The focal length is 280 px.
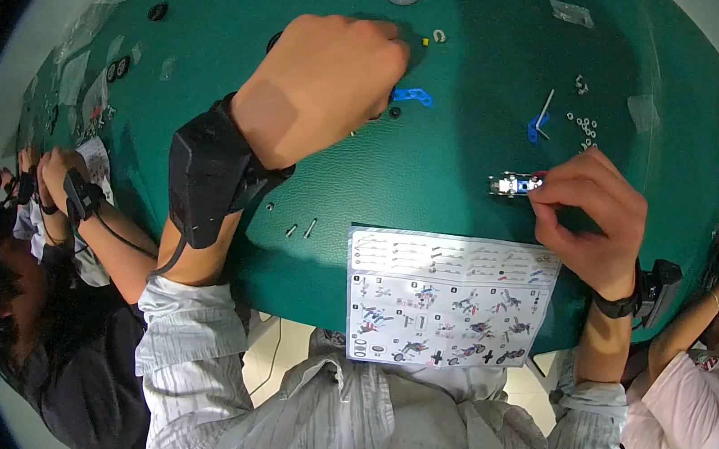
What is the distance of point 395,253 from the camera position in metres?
0.267

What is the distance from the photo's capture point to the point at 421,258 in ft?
0.866

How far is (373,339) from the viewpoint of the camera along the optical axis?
302 mm

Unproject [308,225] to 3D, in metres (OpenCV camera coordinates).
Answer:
(-0.051, 0.001, 0.276)

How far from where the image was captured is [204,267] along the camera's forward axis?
221 mm

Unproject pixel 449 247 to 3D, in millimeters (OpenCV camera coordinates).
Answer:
(86, 22, 255)

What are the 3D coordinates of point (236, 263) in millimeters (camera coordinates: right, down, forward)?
(-151, 46, 315)

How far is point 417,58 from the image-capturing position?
0.719 ft

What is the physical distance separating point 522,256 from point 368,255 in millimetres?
159

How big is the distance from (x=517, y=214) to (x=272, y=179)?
21.8 cm

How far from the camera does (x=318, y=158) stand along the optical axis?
255mm

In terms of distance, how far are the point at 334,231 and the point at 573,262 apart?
218 millimetres

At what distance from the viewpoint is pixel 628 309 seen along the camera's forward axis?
153mm

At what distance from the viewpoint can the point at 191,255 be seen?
0.685ft

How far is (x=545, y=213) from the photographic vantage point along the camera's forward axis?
173 millimetres

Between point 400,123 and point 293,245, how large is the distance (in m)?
0.162

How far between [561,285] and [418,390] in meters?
0.240
